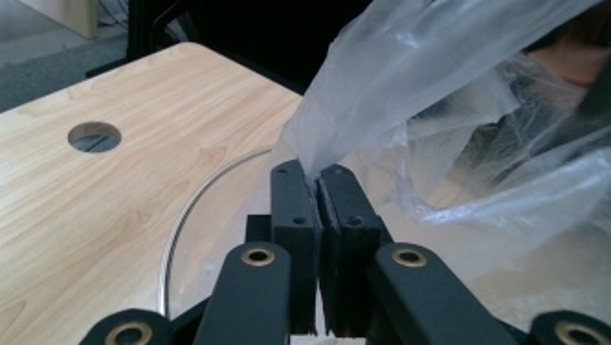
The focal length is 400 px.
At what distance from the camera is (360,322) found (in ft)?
0.27

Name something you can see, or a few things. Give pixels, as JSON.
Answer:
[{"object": "film", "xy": [454, 68]}]

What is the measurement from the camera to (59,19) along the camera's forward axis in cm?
176.2

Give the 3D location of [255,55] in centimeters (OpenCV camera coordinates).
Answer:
(-18.6, -43.2, 146.6)

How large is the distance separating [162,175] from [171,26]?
1.43 metres

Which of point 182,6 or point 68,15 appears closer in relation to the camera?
point 182,6

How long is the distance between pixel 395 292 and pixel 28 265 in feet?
0.96

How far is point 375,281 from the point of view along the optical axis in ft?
0.24

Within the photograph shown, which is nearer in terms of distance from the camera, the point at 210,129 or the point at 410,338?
the point at 410,338

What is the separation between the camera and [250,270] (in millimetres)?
67

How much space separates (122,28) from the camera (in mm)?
1895

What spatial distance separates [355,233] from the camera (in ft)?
0.26

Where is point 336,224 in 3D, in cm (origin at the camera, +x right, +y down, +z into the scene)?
(0.6, 1.1, 8.2)

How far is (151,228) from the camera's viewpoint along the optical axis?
1.043 feet

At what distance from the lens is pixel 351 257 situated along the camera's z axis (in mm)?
80

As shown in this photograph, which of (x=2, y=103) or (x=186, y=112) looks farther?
(x=2, y=103)

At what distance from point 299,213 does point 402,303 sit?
0.03 m

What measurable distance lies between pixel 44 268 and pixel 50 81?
1482 millimetres
